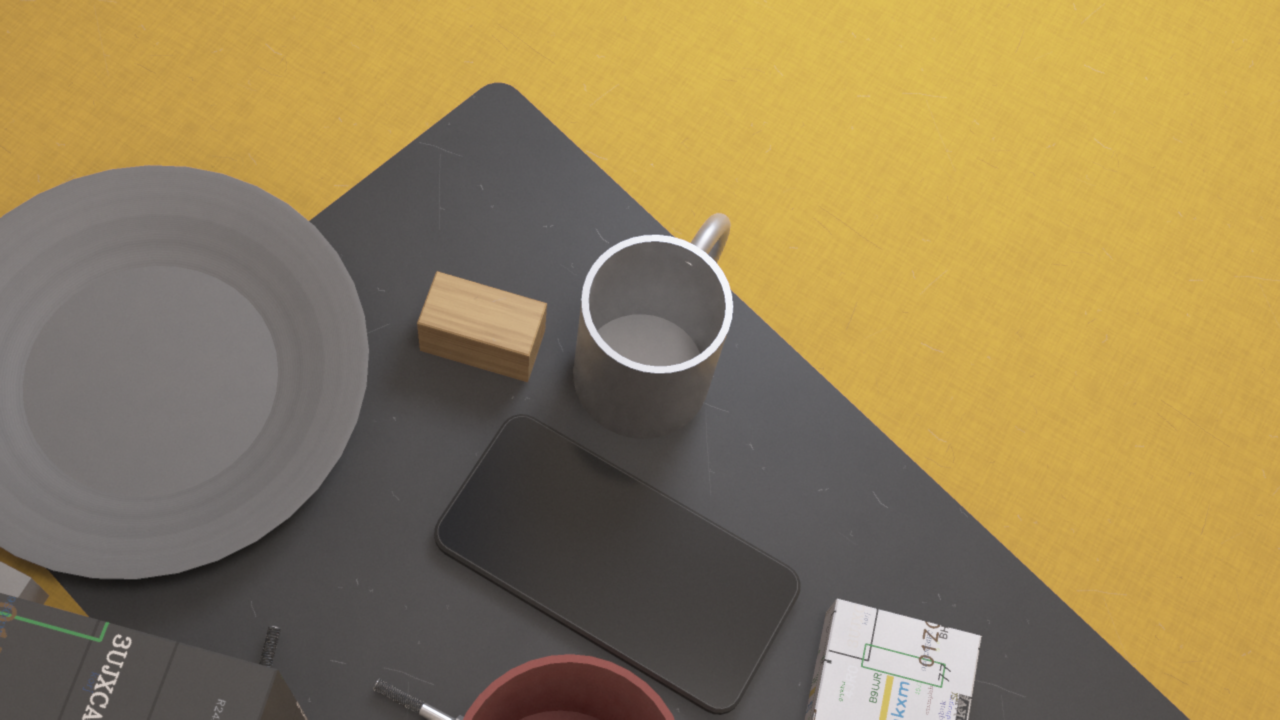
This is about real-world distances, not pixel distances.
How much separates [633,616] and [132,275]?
29.3 centimetres

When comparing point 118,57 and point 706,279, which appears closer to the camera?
point 706,279

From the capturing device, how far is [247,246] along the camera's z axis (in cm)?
78.1

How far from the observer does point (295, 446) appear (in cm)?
74.3

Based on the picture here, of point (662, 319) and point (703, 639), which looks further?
point (662, 319)

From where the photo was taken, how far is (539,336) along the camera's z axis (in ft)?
2.523

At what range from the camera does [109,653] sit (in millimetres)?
536

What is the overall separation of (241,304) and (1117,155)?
1.514 feet

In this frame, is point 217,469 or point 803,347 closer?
point 217,469

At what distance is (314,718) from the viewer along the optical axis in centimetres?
70.9

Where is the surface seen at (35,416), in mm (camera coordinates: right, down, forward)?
(-281, 26, 748)

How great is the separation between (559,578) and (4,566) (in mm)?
241

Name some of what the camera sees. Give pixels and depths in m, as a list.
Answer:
- mug (653, 325): 0.792 m
- phone (619, 563): 0.739 m

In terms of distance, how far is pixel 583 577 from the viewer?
73.5cm

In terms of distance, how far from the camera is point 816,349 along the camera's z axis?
799mm

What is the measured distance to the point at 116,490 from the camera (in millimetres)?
737

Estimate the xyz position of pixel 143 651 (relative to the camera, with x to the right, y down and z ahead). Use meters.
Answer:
(-0.166, 0.097, 0.537)

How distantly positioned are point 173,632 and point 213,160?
0.791ft
